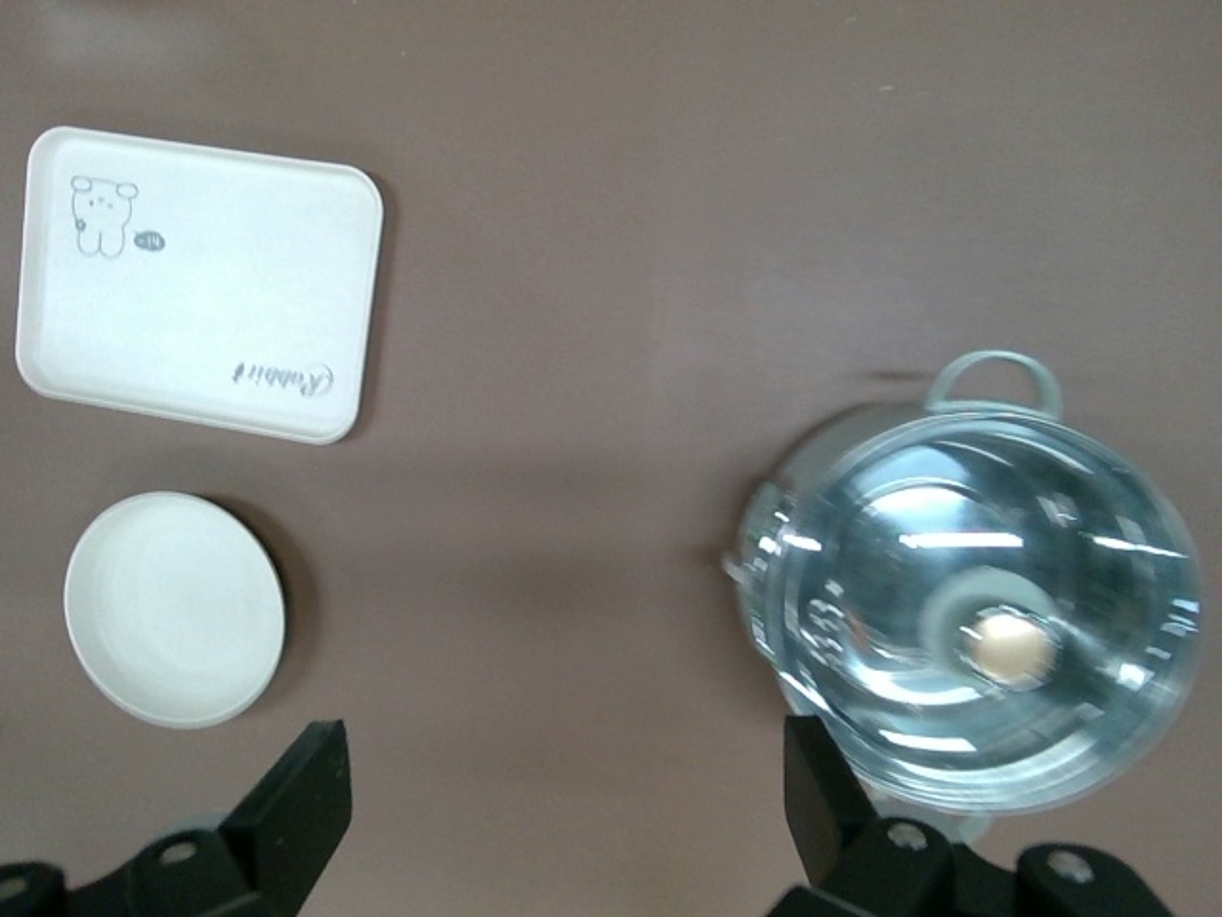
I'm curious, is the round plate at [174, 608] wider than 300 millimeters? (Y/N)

N.

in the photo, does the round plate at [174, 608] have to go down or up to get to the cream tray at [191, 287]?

Up.

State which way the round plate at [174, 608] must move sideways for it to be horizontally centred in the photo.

Right.

